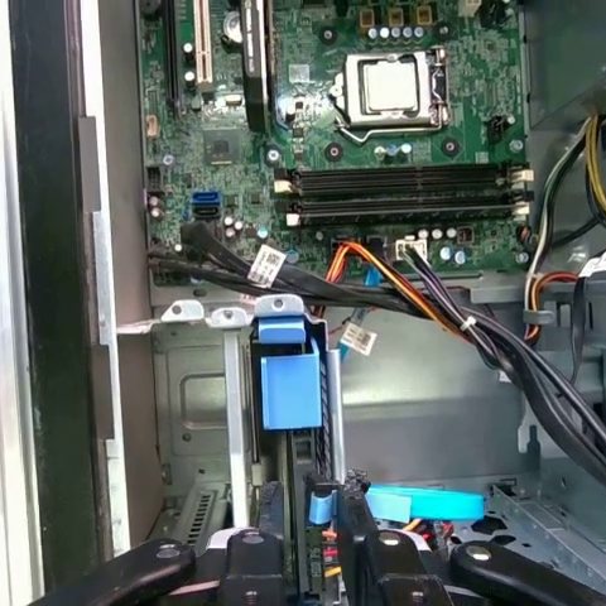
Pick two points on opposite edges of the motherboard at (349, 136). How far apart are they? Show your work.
Real size ≈ 24.5 cm
Opposite edges: (144, 136), (524, 136)
Apparent size = 524 − 144 = 380 px
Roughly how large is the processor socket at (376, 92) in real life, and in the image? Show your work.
Real size ≈ 7.4 cm
Opposite edges: (331, 95), (446, 88)
Apparent size = √((446 − 331)² + (95 − 88)²) = 115 px
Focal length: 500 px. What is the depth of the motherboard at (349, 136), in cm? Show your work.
Depth = focal length × real size / apparent size = 500 × 24.5 / 380 = 32.2 cm
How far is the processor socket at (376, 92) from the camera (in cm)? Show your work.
Depth = focal length × real size / apparent size = 500 × 7.4 / 115 = 32.2 cm
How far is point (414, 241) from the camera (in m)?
0.297
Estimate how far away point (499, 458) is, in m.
0.345
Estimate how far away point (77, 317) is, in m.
0.160
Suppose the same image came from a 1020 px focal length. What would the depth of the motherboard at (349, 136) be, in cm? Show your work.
Depth = focal length × real size / apparent size = 1020 × 24.5 / 380 = 65.8 cm
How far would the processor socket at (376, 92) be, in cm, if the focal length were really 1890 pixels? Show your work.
Depth = focal length × real size / apparent size = 1890 × 7.4 / 115 = 121.6 cm
